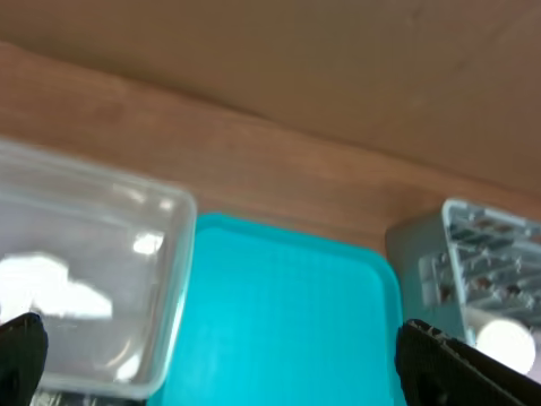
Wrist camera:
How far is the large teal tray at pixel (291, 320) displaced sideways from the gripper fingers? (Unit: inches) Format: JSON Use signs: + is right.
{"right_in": 3}
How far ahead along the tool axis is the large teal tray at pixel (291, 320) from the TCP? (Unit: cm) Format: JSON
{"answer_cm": 27}
